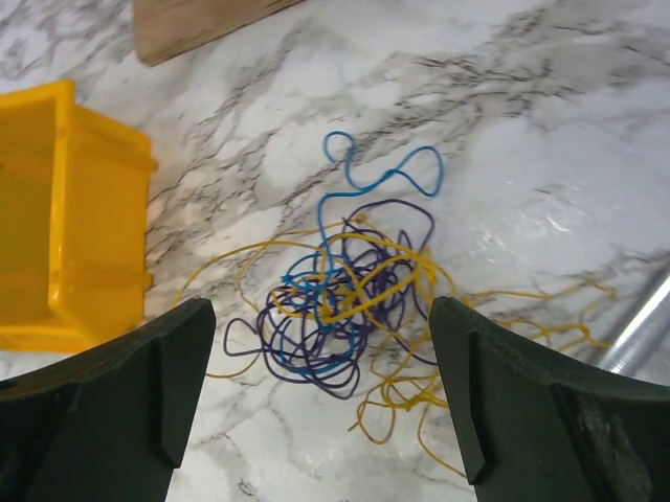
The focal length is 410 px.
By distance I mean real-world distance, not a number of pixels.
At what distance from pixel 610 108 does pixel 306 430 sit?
0.844ft

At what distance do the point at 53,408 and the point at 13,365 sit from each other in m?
0.385

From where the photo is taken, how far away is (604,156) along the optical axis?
21.8cm

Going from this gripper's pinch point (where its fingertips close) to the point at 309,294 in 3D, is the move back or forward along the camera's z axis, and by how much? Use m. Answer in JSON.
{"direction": "forward", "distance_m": 0.116}

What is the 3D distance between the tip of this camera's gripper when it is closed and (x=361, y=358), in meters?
0.115

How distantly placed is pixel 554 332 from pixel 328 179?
0.529ft

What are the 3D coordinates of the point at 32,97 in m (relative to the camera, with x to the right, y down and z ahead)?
(-0.195, -0.099, 0.259)

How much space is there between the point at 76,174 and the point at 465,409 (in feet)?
0.854

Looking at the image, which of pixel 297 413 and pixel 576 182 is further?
pixel 297 413

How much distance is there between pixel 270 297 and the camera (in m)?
0.277

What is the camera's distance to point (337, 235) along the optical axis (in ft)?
0.869

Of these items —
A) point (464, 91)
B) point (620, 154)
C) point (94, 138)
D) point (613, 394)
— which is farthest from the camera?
point (94, 138)

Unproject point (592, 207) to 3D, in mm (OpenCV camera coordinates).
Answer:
(136, -24, 218)

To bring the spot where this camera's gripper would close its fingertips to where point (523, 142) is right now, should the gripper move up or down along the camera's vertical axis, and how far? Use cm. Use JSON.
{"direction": "up", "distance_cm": 8.2}

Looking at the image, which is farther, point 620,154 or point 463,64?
point 463,64

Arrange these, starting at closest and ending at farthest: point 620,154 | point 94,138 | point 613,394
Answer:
point 613,394 < point 620,154 < point 94,138

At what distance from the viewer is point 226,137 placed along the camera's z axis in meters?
0.301

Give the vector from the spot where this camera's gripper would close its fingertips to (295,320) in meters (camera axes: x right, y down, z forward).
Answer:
(-0.021, 0.024, 0.120)

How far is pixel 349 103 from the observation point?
27.1cm

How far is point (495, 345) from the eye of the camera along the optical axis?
95 mm

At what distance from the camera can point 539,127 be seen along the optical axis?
230 mm

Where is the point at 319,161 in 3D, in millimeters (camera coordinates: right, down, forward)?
(-12, -61, 274)

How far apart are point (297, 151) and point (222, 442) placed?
0.679 ft

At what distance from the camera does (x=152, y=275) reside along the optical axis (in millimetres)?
313

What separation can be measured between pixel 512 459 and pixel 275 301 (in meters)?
0.207

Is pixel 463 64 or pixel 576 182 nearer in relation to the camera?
pixel 576 182

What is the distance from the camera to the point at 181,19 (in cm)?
31.1
